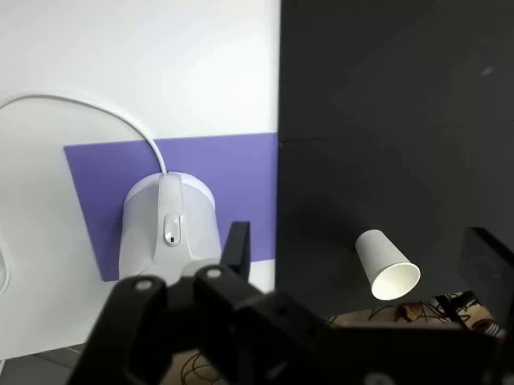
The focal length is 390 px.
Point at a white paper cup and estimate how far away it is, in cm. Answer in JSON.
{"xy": [382, 256], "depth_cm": 67.3}
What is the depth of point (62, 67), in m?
0.467
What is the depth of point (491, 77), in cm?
62.5
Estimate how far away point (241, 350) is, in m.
0.098
